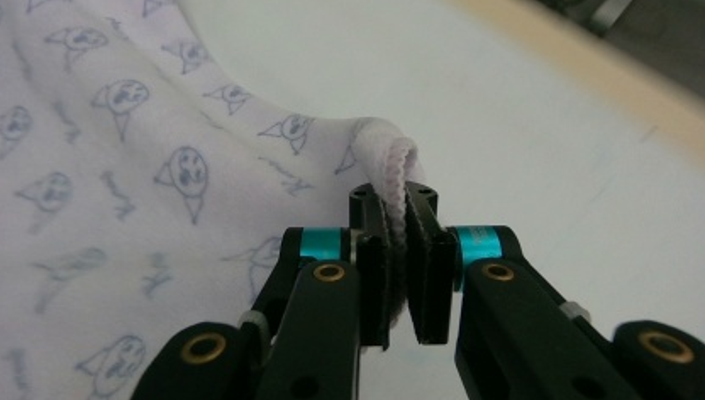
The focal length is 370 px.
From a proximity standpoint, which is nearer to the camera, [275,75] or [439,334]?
[439,334]

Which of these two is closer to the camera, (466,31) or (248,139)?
(248,139)

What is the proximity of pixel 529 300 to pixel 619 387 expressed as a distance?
18 millimetres

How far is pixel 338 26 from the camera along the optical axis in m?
0.253

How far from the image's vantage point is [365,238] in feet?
0.273

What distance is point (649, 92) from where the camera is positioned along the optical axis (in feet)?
0.846

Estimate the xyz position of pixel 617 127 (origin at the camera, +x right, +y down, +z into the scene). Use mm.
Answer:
(164, -44, 226)

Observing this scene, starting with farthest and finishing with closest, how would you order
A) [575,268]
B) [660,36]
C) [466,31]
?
[660,36] > [466,31] > [575,268]

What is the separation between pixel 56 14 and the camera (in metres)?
0.224

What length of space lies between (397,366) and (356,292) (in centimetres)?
10.8

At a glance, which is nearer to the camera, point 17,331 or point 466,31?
point 17,331

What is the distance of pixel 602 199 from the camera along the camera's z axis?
20.1cm

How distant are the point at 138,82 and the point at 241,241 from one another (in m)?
0.115

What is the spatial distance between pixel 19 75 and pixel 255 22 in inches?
5.52

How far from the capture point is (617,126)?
0.227m

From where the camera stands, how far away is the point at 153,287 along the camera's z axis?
163 mm

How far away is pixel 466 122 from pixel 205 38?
0.576ft

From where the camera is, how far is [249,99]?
215 millimetres

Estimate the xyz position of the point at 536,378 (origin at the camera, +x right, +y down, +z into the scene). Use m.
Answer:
(0.024, 0.023, 0.048)

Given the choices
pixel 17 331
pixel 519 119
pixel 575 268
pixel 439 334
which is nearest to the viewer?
pixel 439 334

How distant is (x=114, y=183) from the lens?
184 millimetres

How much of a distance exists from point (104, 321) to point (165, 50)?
164 millimetres

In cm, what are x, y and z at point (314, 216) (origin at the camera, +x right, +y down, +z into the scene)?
(-1.9, 0.8, 17.9)
